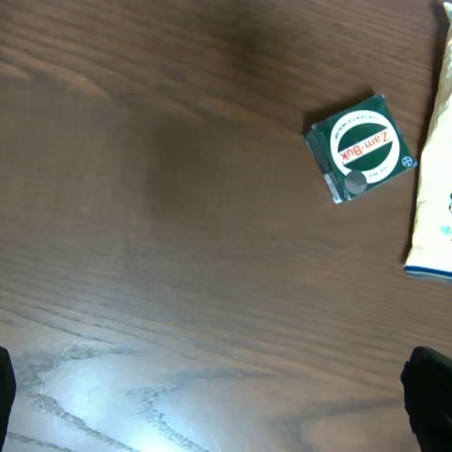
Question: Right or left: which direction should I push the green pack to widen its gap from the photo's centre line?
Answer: Right

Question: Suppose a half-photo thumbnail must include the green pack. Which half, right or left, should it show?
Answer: Right

